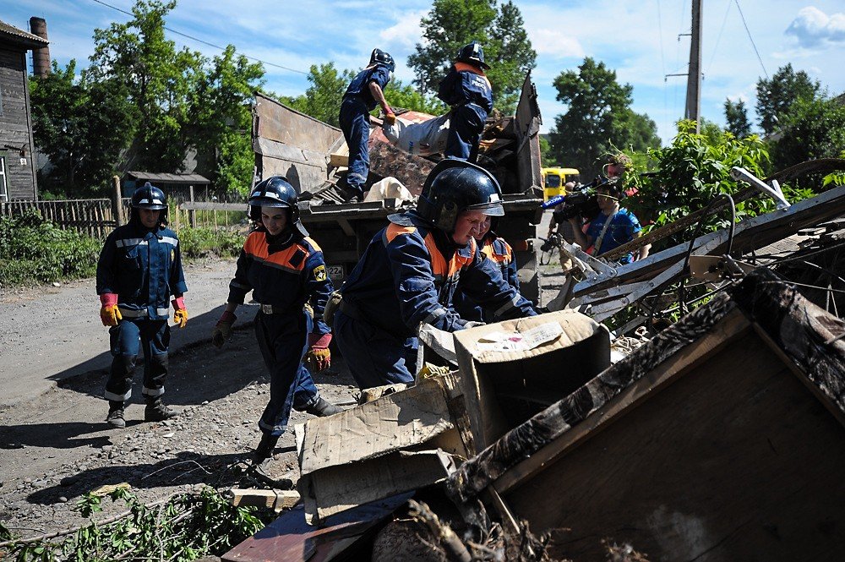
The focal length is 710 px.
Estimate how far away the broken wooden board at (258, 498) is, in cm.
315.6
